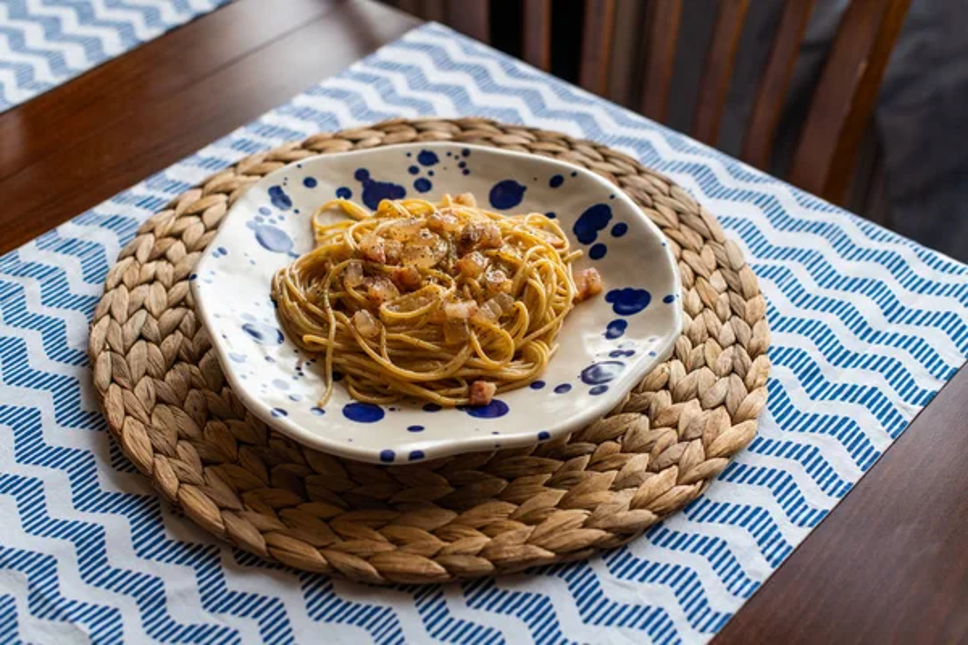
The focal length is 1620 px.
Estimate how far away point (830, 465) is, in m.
0.84
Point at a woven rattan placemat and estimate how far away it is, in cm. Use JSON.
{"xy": [452, 491], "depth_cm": 81.8}
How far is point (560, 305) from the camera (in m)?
0.89
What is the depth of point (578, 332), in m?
0.88
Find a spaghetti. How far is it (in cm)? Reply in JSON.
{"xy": [431, 300], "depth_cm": 88.1}
